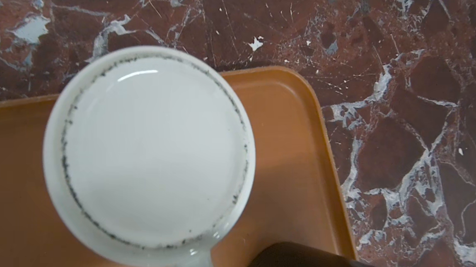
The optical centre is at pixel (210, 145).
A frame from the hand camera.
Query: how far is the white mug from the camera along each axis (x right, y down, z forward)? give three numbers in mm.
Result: -23, 1, 105
